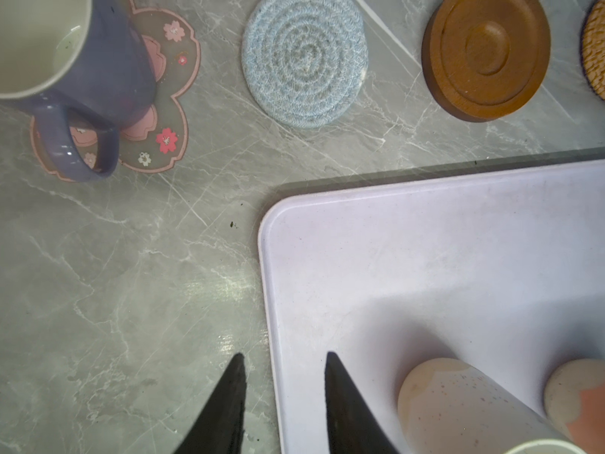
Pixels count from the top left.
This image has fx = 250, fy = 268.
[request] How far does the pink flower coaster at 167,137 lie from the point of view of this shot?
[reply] About 19.9cm from the camera.
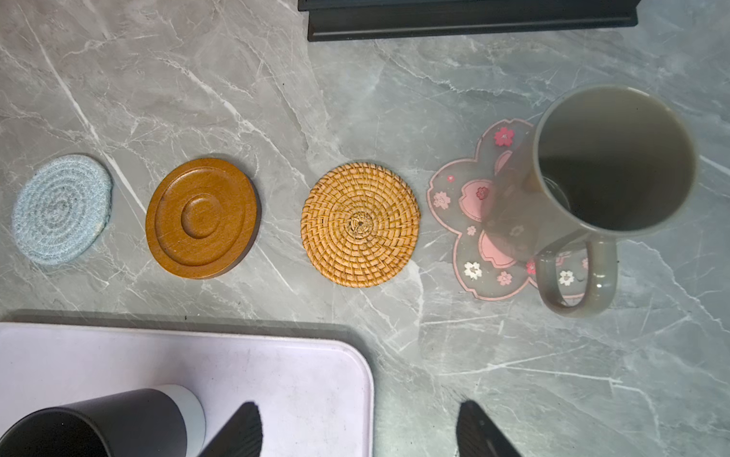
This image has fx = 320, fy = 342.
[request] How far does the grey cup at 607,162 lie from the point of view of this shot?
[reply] About 22.2cm from the camera.
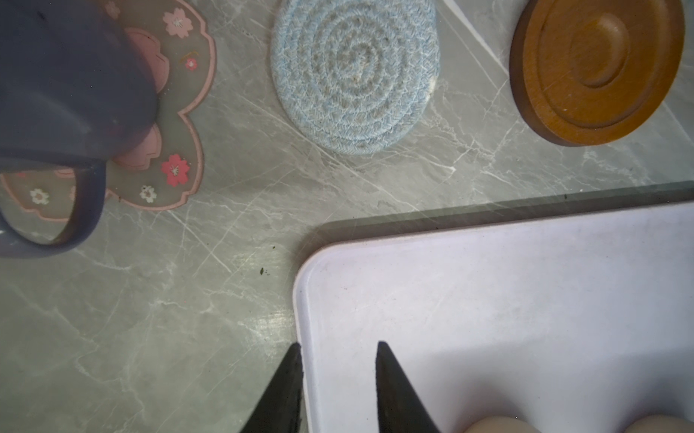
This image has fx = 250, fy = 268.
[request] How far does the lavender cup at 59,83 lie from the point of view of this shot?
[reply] About 8.7cm from the camera.
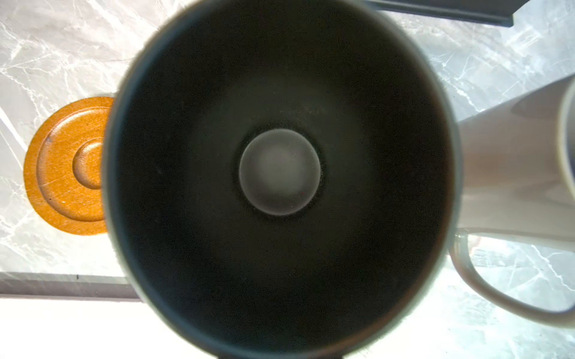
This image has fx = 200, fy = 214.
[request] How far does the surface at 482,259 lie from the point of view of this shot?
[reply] About 19.2cm from the camera.
